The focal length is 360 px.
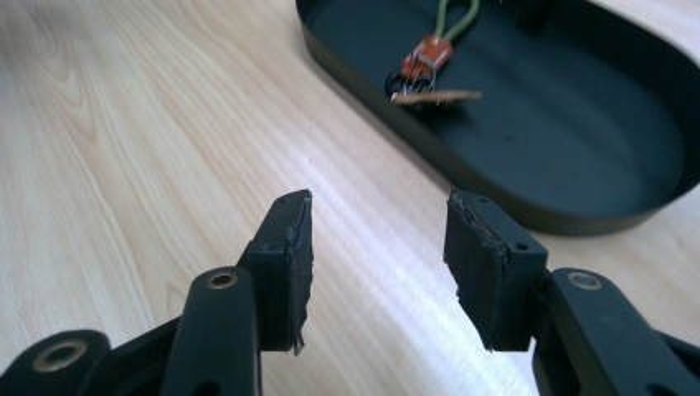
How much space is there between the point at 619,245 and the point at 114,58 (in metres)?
0.391

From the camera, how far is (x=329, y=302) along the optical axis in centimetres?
19.0

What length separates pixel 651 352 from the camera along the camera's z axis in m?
0.051

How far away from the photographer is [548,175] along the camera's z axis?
21.3 cm

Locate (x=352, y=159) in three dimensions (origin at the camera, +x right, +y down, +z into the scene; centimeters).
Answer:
(0.3, -2.6, 23.2)

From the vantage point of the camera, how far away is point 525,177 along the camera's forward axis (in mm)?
214

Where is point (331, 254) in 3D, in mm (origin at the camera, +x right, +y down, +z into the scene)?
(-10, 32, 203)

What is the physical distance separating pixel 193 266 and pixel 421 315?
131 millimetres

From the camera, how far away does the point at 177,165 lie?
0.243m

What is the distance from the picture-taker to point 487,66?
25.7 cm

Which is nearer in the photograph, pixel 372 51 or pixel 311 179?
pixel 311 179

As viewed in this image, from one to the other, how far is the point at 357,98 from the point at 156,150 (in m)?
0.146

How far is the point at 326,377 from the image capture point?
0.174 meters

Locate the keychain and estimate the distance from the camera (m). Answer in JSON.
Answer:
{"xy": [428, 63], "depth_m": 0.253}

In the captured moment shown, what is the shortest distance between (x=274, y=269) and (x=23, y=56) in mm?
389

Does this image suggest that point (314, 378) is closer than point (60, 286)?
Yes

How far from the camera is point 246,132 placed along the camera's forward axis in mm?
250

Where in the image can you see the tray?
(497, 193)

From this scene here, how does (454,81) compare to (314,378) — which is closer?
(314,378)
